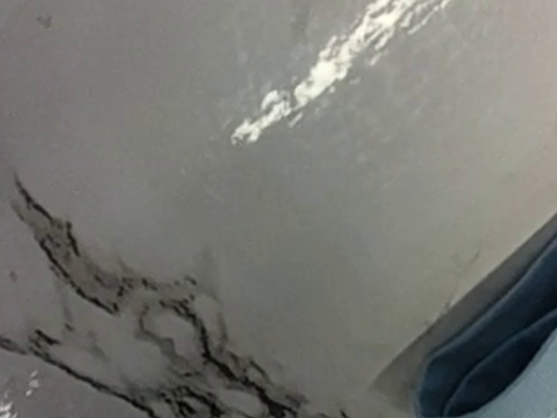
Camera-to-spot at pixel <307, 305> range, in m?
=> 0.089 meters
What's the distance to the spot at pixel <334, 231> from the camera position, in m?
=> 0.085 meters
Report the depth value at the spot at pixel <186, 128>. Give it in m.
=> 0.076 meters
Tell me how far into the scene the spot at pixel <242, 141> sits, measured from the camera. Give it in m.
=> 0.078 meters
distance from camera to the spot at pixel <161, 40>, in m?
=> 0.072 meters
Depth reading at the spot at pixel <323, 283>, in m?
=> 0.088 meters
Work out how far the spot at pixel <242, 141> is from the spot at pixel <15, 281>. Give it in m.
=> 0.037 meters
